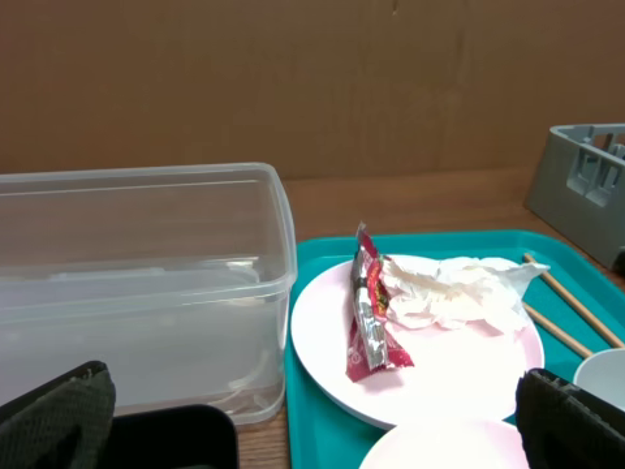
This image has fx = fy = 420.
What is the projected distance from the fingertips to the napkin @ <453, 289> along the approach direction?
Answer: Looks like 0.219 metres.
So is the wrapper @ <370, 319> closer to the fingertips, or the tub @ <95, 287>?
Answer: The nearer one: the wrapper.
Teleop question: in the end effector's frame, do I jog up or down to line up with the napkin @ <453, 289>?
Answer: In the gripper's own frame, pointing straight at the napkin @ <453, 289> requires the gripper to move down.
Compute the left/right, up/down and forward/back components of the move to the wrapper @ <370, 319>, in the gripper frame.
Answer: Go 0.038 metres right, 0.116 metres down and 0.177 metres forward.
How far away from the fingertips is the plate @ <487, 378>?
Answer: About 0.252 metres from the plate @ <487, 378>.
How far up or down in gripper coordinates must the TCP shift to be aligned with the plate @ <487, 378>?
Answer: In the gripper frame, the vertical correction needed to align with the plate @ <487, 378> is 0.154 metres down.
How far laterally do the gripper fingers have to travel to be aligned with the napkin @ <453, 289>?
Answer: Something like 0.111 metres right.
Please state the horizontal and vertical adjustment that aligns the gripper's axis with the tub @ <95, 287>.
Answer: The sideways and vertical offset from the gripper's axis to the tub @ <95, 287> is 0.204 metres left and 0.140 metres down.
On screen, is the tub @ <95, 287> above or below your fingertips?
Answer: The tub @ <95, 287> appears above the fingertips in the image.
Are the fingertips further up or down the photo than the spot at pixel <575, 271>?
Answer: The fingertips are further down in the photo.
